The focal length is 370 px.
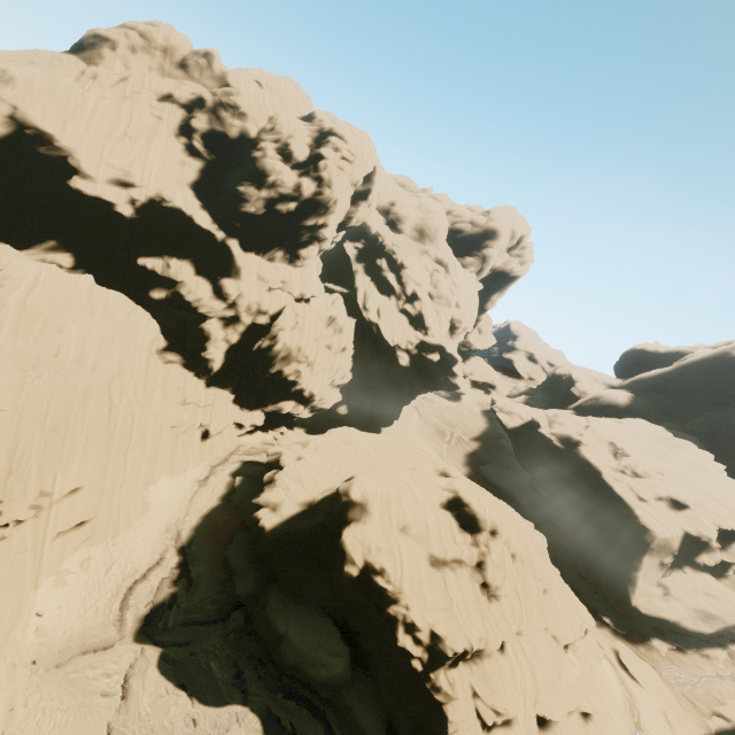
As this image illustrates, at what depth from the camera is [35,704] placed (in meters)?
16.9

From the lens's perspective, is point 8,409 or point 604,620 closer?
point 8,409

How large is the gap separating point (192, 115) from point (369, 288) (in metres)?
31.5

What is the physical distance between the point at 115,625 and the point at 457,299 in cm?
6027

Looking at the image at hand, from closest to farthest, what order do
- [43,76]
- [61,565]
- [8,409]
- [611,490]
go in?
[8,409] < [61,565] < [43,76] < [611,490]

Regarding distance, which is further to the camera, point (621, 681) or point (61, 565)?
point (621, 681)

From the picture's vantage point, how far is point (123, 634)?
20781 mm

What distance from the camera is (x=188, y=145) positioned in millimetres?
41062

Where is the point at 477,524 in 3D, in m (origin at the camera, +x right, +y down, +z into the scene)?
(7.29, 10.42, 24.42)

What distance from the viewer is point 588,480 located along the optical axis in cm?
4847

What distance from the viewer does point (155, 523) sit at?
28.5 metres

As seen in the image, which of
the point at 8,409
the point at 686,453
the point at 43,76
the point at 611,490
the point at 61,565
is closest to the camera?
the point at 8,409

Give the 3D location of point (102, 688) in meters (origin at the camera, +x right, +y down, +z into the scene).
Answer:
(-13.18, 15.98, 18.30)

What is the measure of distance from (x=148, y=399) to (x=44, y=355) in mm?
9651

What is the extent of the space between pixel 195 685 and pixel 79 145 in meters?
43.6

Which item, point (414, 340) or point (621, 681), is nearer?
point (621, 681)

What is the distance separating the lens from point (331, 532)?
23.4 metres

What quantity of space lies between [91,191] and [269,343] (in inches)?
854

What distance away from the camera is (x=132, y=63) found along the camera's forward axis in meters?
40.6

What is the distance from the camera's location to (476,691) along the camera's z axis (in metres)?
20.6

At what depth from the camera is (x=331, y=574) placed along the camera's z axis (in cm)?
2508

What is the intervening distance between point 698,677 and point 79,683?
48731mm

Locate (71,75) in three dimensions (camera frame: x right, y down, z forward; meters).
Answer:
(-29.85, -29.50, 37.09)
